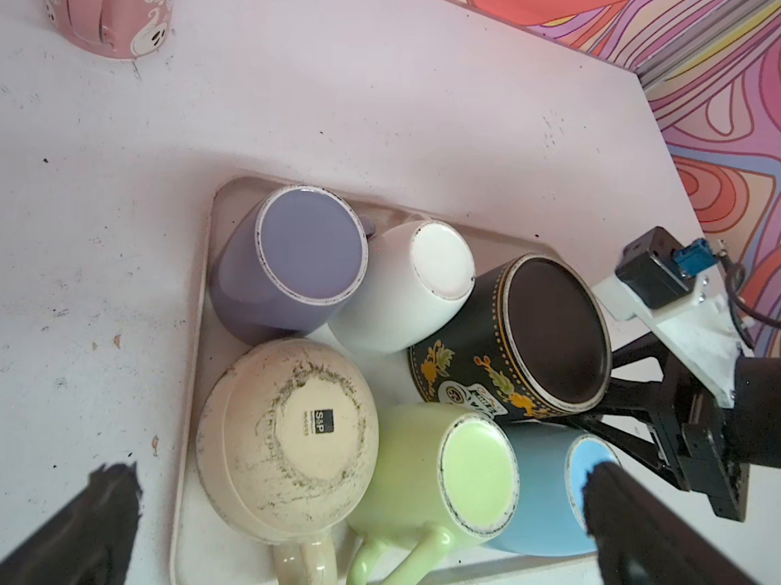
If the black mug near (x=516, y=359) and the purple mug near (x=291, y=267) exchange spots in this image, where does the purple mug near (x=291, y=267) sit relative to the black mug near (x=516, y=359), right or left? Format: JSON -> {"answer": "right"}
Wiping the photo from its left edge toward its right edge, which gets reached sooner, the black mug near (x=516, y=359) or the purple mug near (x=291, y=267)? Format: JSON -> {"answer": "the purple mug"}
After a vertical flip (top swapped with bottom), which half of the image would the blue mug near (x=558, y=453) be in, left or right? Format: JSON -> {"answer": "right"}
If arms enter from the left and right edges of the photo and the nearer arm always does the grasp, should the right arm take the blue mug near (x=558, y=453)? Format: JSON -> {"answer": "yes"}
